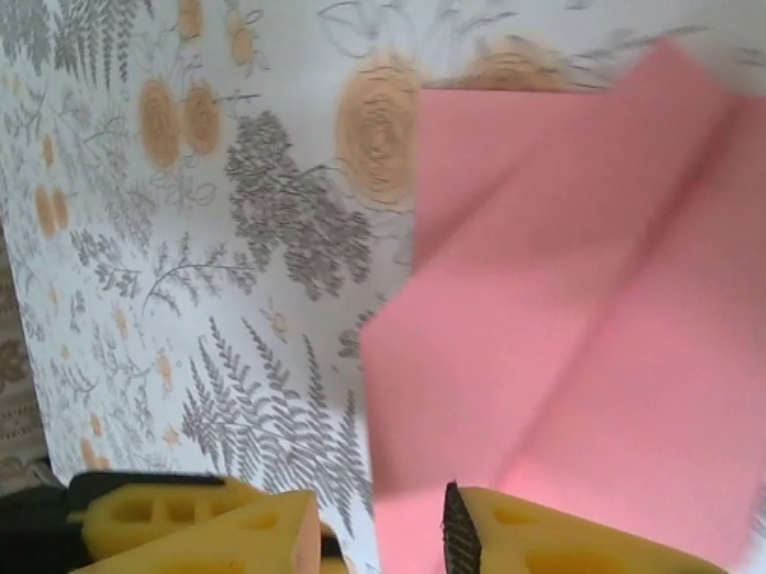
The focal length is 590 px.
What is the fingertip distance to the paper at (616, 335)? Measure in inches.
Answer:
3
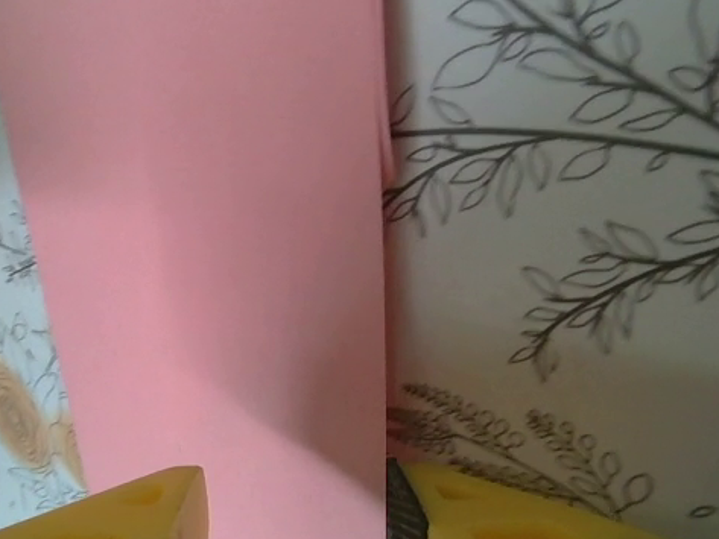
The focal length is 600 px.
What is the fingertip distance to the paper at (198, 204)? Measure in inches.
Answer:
2
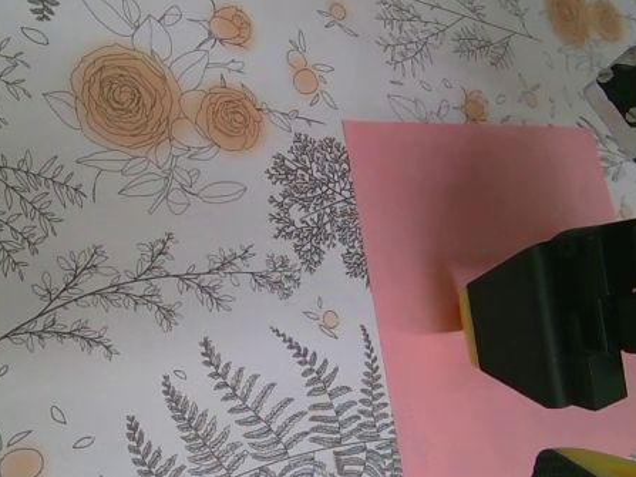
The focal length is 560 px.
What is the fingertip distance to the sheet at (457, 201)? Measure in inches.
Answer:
8
